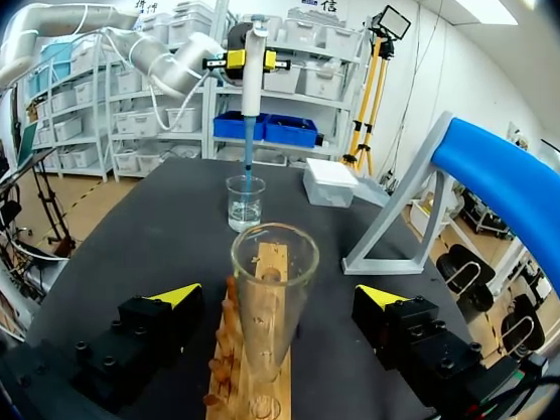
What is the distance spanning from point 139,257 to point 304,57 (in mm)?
2066

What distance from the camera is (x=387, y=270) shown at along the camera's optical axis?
1.023 ft

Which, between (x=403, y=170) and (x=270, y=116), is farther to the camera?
(x=403, y=170)

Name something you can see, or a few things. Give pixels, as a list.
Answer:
- test tube (274,270)

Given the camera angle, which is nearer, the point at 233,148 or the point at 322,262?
the point at 322,262

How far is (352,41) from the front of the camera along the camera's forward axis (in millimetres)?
1208

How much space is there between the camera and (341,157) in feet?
5.767

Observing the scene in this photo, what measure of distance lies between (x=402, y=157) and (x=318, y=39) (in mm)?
1705

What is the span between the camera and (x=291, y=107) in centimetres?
202.4

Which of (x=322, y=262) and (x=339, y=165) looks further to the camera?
(x=339, y=165)

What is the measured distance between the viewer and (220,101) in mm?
1723

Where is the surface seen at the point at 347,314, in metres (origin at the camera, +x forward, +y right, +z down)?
(0.250, 0.091, 0.140)

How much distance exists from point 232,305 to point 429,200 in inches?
86.46

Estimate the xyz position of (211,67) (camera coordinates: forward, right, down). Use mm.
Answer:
(278, -112, -233)

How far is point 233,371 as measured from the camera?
16.2 cm

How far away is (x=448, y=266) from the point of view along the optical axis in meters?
0.854

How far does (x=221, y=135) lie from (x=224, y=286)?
5.232ft

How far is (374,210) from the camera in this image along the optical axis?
0.498 metres
